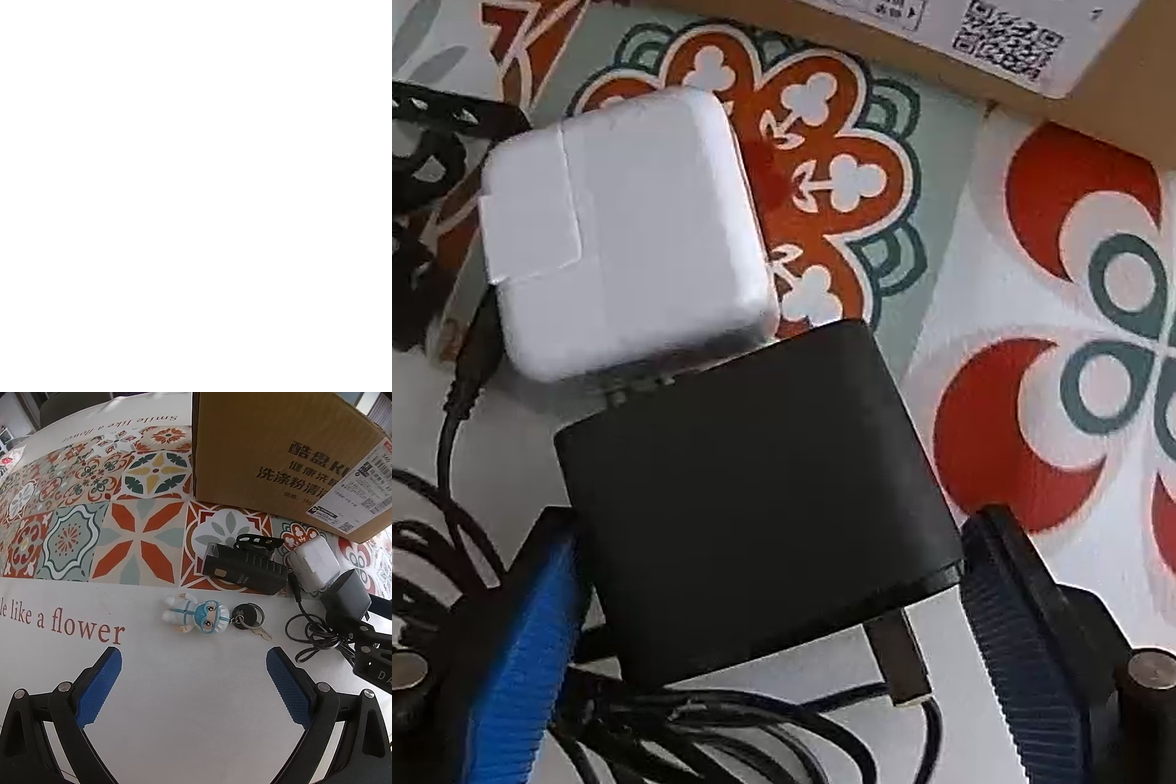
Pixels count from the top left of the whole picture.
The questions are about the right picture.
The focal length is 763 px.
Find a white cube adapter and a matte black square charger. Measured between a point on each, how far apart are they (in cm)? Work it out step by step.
White cube adapter: pixel (629, 233), depth ≈ 11.8 cm
Matte black square charger: pixel (753, 491), depth ≈ 10.2 cm
Difference across the image ≈ 4.2 cm
Depth difference = 11.8 - 10.2 = 1.6 cm
Distance = √(difference across the image² + depth difference²) = √(4.2² + 1.6²) = 4.5 cm
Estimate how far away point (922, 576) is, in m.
0.10
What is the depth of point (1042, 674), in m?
0.08
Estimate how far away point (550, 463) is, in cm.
14.0
